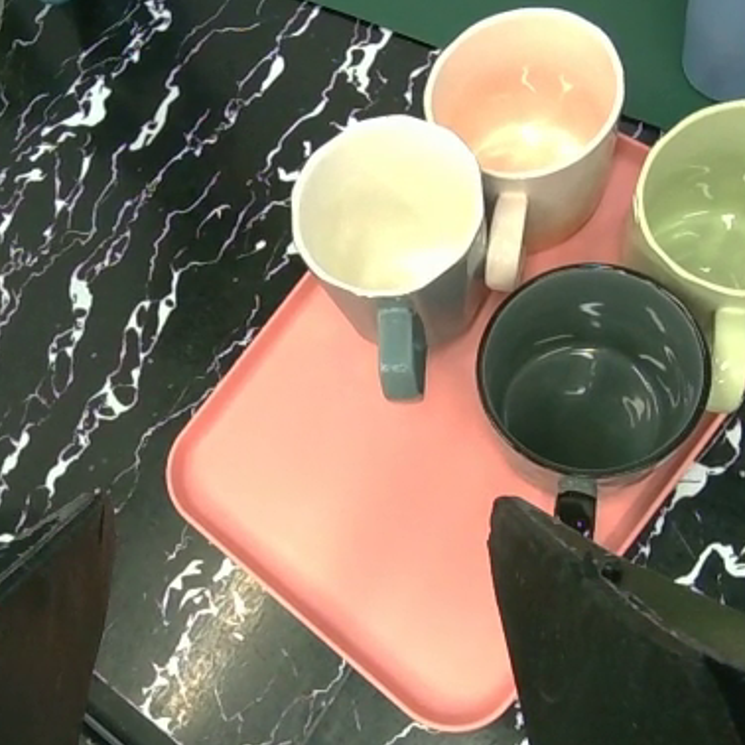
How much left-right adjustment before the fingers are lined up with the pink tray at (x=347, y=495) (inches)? Right 0.9 inches.
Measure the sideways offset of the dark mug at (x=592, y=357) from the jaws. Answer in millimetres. Right 142 millimetres.
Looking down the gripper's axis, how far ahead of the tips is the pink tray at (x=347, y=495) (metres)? Approximately 0.149 metres.
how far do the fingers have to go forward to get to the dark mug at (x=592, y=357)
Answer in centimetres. Approximately 18.4 centimetres.
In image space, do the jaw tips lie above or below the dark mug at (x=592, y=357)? Below.
